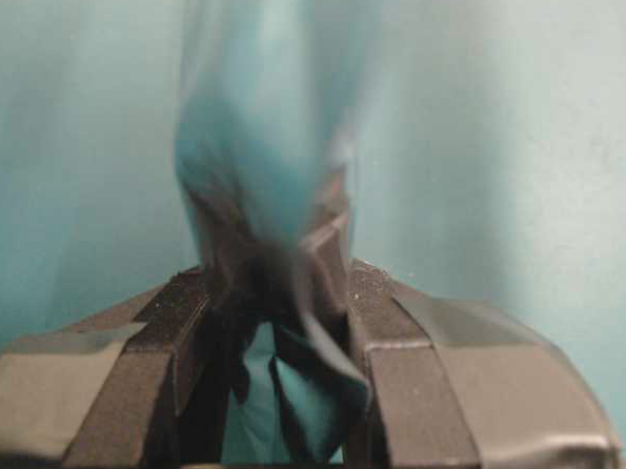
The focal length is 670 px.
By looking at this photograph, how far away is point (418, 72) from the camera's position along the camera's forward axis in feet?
0.685

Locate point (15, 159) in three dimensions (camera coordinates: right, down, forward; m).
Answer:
(-0.089, -0.023, 0.198)

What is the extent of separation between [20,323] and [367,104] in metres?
0.116

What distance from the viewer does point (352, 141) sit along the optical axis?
0.198 m

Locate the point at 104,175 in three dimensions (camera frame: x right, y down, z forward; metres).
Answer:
(-0.061, -0.017, 0.195)

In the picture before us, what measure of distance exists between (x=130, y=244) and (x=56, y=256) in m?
0.021

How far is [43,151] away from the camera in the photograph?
7.85 inches

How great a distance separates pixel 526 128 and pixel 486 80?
2.1cm

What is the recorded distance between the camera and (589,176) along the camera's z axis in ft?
0.626

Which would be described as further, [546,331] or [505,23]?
[505,23]

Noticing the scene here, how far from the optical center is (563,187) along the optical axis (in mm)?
189

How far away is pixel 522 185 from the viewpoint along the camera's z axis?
19.0 centimetres

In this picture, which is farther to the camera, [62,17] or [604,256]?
[62,17]

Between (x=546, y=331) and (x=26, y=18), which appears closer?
(x=546, y=331)

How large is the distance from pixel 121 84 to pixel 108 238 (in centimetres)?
5.4

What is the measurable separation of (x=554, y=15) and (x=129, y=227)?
0.150 meters

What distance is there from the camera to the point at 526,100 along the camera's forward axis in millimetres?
203

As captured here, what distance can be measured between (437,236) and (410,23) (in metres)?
0.077

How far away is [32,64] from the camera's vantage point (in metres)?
0.215

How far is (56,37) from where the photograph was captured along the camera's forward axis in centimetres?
22.0

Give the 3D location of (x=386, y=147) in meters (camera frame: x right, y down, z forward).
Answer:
(0.022, -0.025, 0.197)
